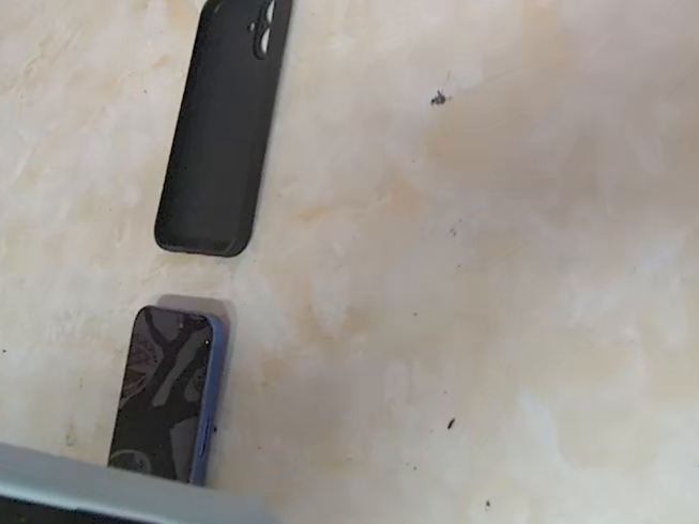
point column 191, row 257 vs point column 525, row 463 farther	Point column 191, row 257
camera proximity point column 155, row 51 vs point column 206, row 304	Point column 206, row 304
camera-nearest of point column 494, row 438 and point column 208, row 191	Point column 494, row 438
